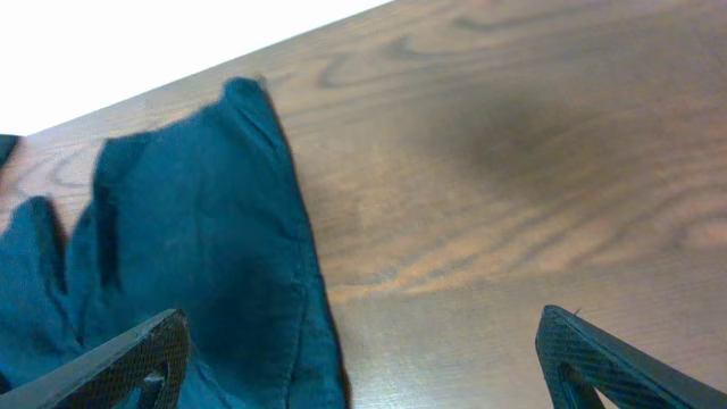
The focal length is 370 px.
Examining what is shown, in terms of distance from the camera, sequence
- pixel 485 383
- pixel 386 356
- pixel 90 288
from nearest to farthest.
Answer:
pixel 485 383 < pixel 386 356 < pixel 90 288

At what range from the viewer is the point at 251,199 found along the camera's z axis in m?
0.414

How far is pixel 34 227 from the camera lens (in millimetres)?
501

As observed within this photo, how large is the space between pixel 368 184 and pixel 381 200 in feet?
0.074

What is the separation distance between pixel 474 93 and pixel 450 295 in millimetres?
201

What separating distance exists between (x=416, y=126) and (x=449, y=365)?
0.741ft

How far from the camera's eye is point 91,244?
1.514ft

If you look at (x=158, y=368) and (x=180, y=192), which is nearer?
(x=158, y=368)

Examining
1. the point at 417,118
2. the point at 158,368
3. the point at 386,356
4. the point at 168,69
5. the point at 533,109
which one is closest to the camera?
the point at 158,368

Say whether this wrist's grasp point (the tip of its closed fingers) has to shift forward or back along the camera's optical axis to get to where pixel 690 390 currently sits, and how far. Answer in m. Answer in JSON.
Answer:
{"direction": "back", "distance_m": 0.036}

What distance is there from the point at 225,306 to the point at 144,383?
31.9cm

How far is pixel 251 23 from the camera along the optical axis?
1.495 ft

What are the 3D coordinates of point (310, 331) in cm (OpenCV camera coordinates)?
(-4.6, 12.0, 34.5)

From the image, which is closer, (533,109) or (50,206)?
(533,109)

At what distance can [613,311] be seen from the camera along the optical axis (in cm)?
27.5

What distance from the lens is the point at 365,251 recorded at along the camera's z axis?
354 millimetres

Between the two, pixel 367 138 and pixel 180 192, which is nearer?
pixel 367 138

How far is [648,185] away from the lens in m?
0.295

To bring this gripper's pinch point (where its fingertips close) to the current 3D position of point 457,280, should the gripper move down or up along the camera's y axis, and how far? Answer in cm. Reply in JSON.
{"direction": "down", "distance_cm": 3.2}

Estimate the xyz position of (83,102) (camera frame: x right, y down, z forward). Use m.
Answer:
(-0.418, -0.151, 0.552)

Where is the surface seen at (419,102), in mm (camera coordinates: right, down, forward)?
(63, -105, 387)

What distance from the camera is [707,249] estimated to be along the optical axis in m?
0.270

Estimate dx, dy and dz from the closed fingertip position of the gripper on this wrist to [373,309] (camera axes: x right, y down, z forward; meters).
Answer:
(0.012, 0.062, 0.239)

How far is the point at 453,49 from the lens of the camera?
394mm

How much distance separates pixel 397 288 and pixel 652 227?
0.685ft

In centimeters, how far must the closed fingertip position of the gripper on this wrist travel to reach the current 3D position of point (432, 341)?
23.8

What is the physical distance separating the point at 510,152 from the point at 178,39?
1.384 ft
